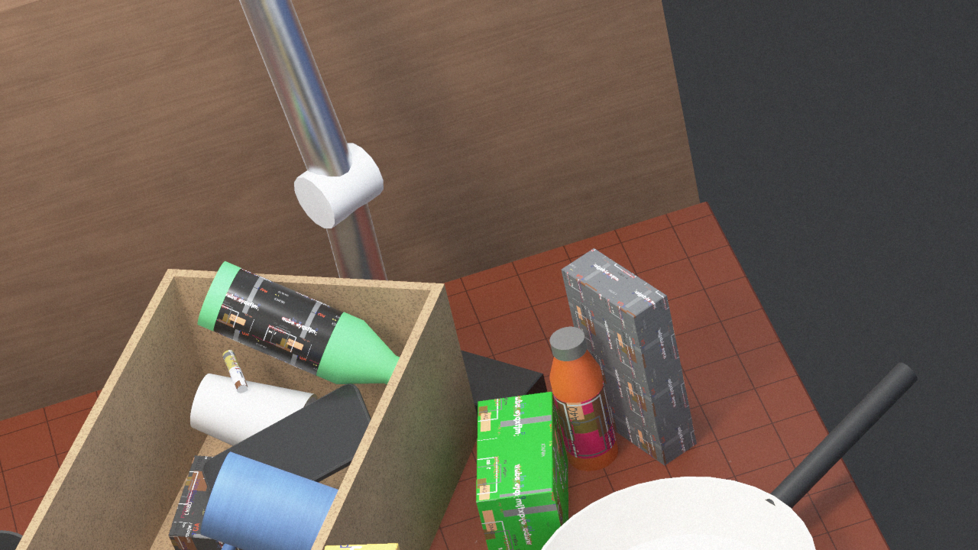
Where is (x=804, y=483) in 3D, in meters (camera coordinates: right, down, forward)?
(0.263, 0.174, 3.141)

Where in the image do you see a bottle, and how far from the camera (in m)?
[581,402], 3.222 m

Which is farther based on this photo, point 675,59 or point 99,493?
point 675,59

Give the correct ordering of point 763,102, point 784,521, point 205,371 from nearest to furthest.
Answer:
point 784,521, point 205,371, point 763,102

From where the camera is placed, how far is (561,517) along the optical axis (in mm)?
3175

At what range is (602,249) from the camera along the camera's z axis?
3.506 metres

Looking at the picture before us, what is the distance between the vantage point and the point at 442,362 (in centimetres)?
323.6

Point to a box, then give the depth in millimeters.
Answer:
(633,354), 3192 millimeters

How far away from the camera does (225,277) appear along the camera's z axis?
3.218 meters

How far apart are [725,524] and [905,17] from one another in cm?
204.4

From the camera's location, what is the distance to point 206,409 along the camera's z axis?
3265mm

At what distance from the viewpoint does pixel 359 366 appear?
3214 millimetres

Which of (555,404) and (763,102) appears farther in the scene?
(763,102)

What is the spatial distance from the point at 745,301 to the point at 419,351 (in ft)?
1.217

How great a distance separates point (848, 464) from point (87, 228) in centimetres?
126.3

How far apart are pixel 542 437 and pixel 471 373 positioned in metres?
0.176

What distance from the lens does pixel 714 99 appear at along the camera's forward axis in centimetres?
503.4

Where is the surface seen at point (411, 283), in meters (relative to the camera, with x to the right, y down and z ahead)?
(-0.067, 0.008, 3.241)

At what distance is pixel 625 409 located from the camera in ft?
10.707
